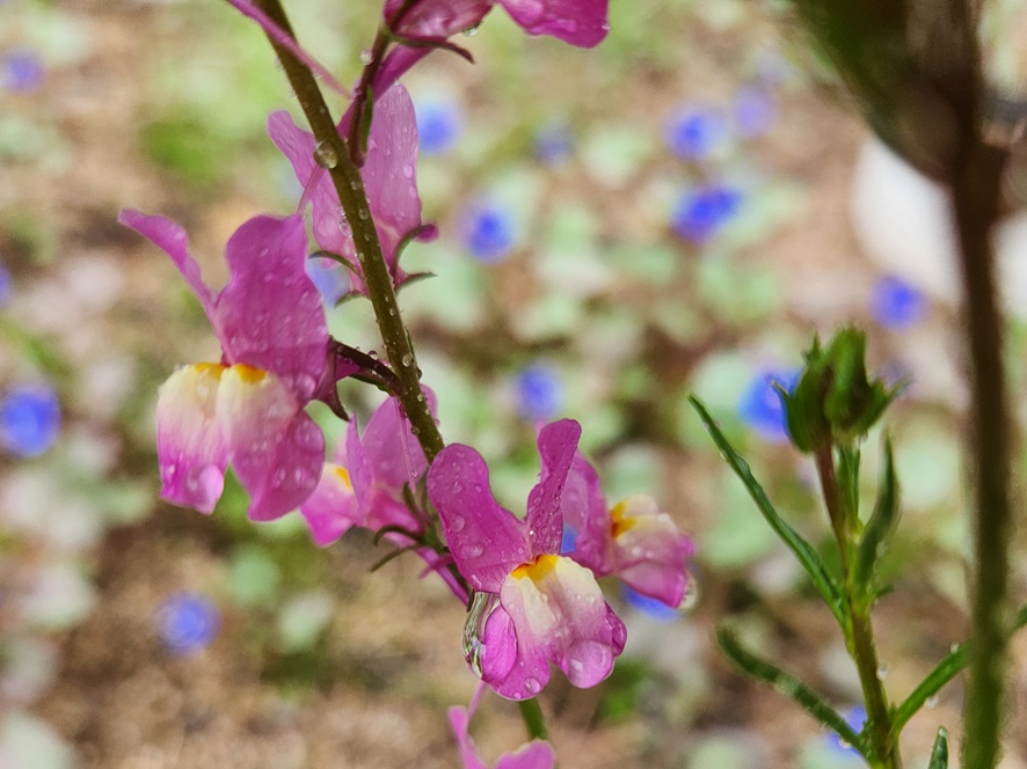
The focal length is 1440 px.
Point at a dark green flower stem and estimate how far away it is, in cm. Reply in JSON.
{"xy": [872, 696], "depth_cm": 9.3}
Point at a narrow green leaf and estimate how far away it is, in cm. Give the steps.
Location: (774, 517)
Opposite edges: (689, 397), (844, 625)
Apparent size = √((844 - 689)² + (625 - 397)²) = 276 px
Physical size ≈ 1.8 cm
Depth = focal length · physical size / apparent size = 1440 · 1.8 / 276 = 9.4 cm
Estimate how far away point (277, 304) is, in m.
0.091
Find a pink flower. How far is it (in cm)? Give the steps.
Location: (246, 374)
Opposite edges: (249, 515), (252, 218)
Apparent size = √((252 - 249)² + (515 - 218)²) = 297 px
Physical size ≈ 1.9 cm
Depth = focal length · physical size / apparent size = 1440 · 1.9 / 297 = 9.2 cm
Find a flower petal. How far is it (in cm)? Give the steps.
Location: (274, 305)
Opposite edges: (254, 217), (299, 401)
Apparent size = √((299 - 254)² + (401 - 217)²) = 189 px
Physical size ≈ 1.2 cm
Depth = focal length · physical size / apparent size = 1440 · 1.2 / 189 = 9.1 cm
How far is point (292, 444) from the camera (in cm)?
9.1
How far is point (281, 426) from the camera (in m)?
0.091
